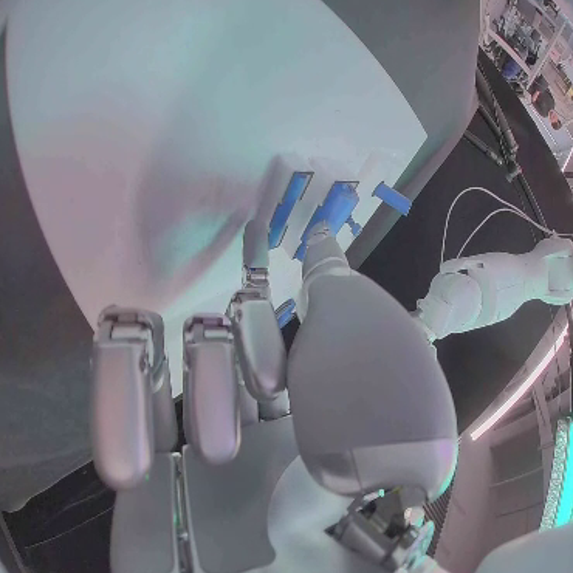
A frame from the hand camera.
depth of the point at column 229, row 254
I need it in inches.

5.6 inches

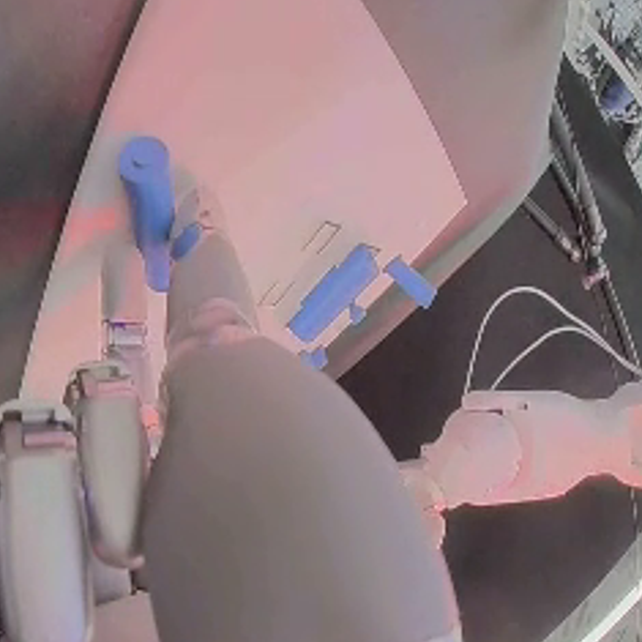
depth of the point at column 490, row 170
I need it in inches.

15.2 inches

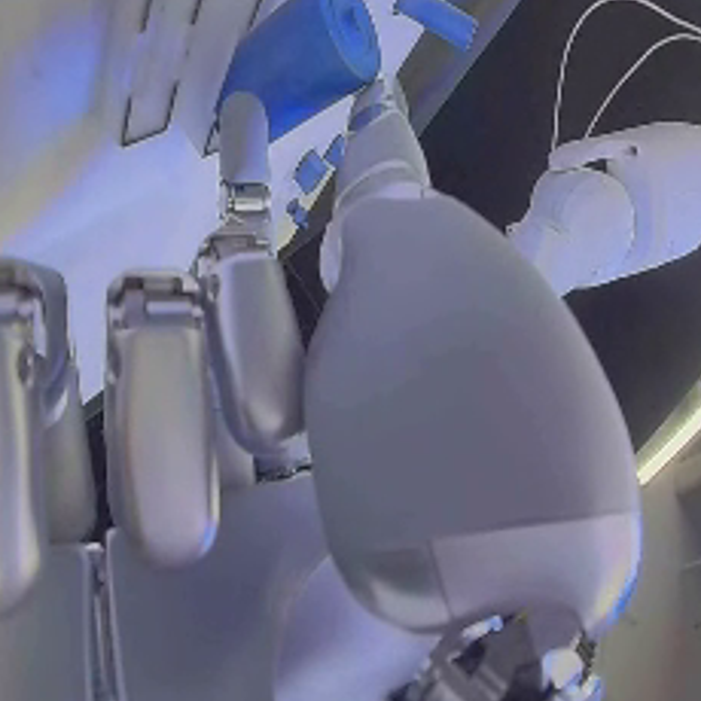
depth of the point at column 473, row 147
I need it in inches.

28.9 inches

